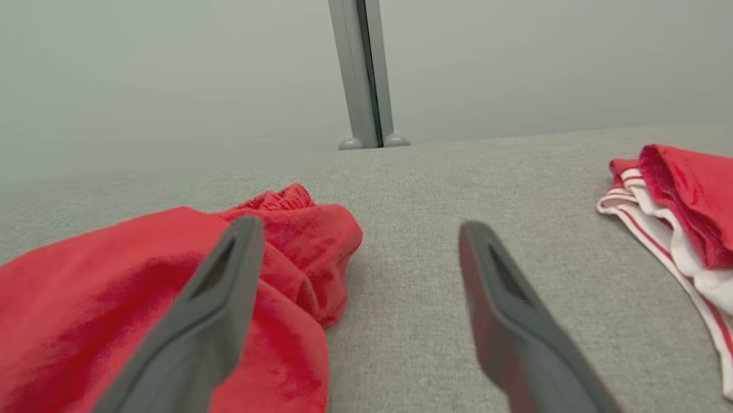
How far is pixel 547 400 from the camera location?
6.9cm

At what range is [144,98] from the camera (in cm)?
77.1

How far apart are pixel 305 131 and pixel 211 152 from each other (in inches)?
6.37

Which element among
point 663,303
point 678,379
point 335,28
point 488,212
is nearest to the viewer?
point 678,379

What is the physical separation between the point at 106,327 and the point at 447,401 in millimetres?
138

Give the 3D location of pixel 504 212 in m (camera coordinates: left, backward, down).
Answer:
(-0.090, -0.327, 0.003)

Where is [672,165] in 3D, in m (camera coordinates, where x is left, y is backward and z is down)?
(-0.179, -0.290, -0.024)

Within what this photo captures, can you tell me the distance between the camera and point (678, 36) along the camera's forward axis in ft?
2.05

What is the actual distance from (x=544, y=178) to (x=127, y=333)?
0.29 metres

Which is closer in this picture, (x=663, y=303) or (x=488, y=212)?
(x=663, y=303)

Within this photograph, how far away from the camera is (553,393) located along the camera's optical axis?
0.228ft

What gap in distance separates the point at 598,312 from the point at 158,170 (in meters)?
0.41

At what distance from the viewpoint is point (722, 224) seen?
249mm

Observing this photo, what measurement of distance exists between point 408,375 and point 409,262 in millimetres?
81

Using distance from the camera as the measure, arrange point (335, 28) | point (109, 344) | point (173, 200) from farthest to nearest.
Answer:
point (335, 28) → point (173, 200) → point (109, 344)

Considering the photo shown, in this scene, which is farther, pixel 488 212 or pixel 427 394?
pixel 488 212

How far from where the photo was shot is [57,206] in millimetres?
443

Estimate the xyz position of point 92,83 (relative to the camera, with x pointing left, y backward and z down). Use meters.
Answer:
(0.427, -0.769, -0.193)

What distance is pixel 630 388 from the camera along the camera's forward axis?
0.21m

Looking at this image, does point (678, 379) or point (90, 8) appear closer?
point (678, 379)

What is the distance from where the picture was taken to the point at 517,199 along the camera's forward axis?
34.2 cm

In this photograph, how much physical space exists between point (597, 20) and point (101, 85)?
0.72m

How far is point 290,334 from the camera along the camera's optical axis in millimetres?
190
